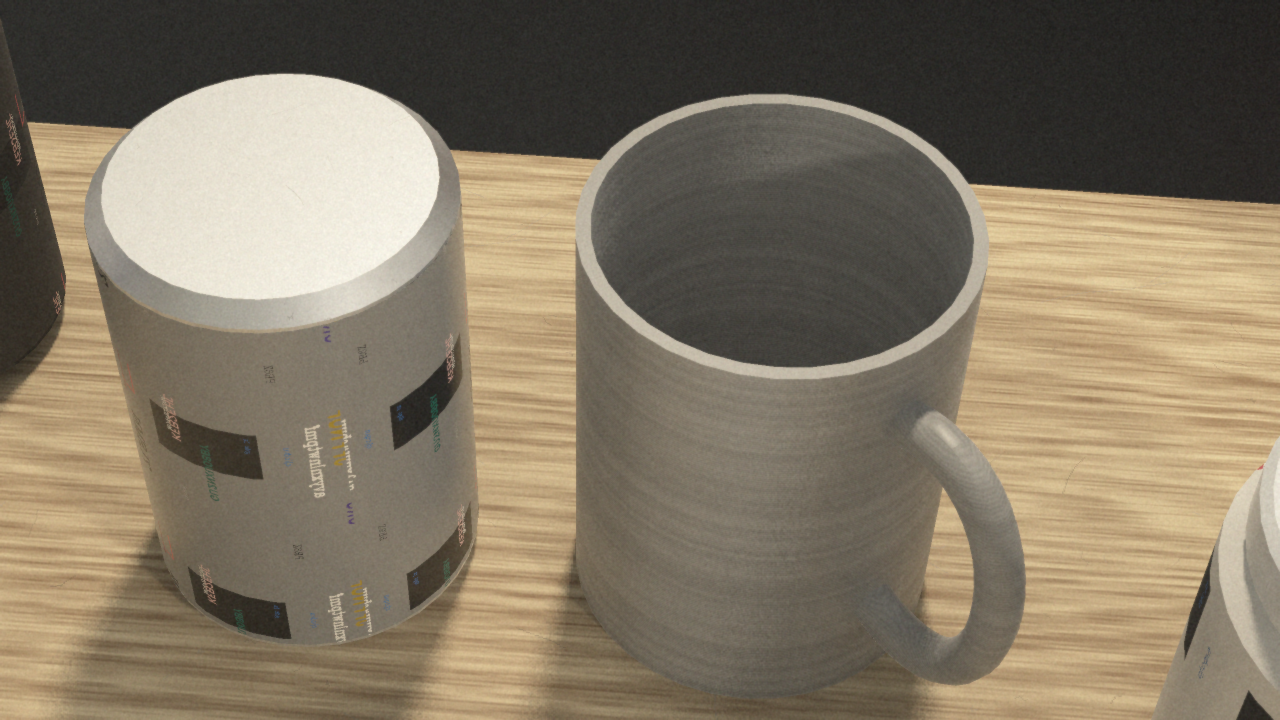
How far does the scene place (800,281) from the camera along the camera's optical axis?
47.1cm

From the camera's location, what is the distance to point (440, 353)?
41.8 cm

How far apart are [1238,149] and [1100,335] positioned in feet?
3.477

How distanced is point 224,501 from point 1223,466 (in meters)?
0.243

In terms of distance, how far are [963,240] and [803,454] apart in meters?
0.058

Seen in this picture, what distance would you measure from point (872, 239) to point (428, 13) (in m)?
1.217

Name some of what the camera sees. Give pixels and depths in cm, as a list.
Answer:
- mug (781, 468): 39.9 cm

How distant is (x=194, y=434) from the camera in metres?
0.411

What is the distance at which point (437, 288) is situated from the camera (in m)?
0.405

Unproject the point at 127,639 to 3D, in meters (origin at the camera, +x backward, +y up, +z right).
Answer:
(-0.464, -0.063, -0.115)

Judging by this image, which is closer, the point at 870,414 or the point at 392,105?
the point at 870,414

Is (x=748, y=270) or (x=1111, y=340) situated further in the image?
(x=1111, y=340)

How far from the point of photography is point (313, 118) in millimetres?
420

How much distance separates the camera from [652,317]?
46.9cm

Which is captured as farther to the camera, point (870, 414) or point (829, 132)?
point (829, 132)

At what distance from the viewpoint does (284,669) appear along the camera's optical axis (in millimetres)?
460

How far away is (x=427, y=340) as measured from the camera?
0.411m

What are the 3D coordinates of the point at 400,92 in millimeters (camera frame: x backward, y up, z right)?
(-1557, 202, -181)
